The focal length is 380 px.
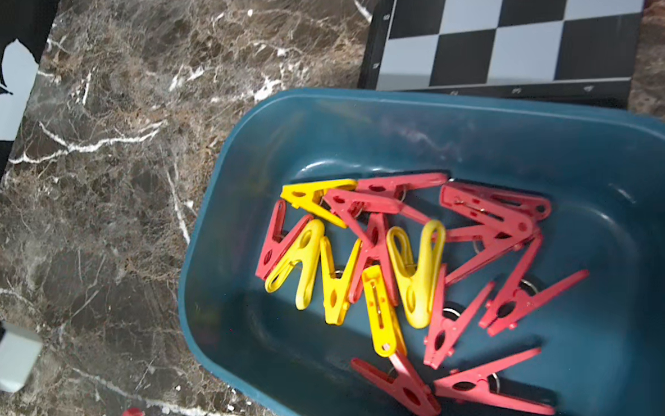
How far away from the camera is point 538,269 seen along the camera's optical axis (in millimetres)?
219

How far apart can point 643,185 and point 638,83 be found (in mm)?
68

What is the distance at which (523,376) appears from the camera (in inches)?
8.04

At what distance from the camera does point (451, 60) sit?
0.808 feet

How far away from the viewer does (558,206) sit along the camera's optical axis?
22.5cm

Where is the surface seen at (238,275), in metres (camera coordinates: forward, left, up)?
(0.268, 0.069, -0.047)

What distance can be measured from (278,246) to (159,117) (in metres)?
0.207

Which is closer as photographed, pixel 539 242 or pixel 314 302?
pixel 539 242

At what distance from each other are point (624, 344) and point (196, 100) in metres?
0.361

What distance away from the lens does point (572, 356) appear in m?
0.200

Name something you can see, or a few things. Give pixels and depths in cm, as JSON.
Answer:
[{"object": "checkered board", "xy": [517, 4], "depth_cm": 24.0}, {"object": "clothespins", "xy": [399, 266], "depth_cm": 23.5}]

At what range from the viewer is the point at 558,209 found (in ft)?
0.737

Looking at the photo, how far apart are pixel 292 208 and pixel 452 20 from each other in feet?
0.494

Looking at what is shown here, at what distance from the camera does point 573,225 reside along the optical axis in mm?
219

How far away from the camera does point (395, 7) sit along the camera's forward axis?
272mm

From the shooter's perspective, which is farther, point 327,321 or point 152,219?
point 152,219

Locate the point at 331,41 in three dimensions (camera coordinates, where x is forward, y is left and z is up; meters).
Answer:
(0.323, 0.003, 0.121)

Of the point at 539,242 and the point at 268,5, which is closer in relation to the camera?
the point at 539,242
